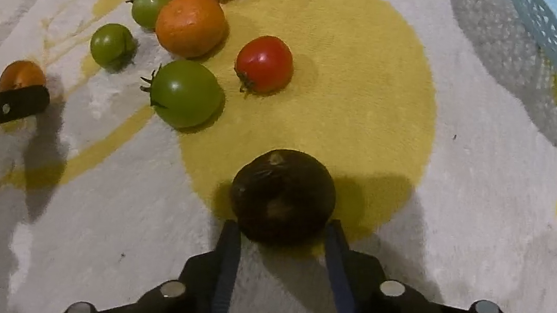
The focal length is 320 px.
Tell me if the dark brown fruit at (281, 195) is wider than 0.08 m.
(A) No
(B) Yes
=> (A)
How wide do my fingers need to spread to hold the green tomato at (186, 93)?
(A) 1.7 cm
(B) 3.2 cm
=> (B)
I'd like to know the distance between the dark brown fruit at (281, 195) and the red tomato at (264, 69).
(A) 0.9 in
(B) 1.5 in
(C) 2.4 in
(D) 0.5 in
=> (C)
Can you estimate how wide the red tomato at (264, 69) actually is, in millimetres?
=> 27 mm
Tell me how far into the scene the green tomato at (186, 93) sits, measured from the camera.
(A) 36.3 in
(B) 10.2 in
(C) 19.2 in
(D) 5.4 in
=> (D)
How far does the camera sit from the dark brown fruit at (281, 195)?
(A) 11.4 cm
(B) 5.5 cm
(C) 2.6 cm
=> (A)
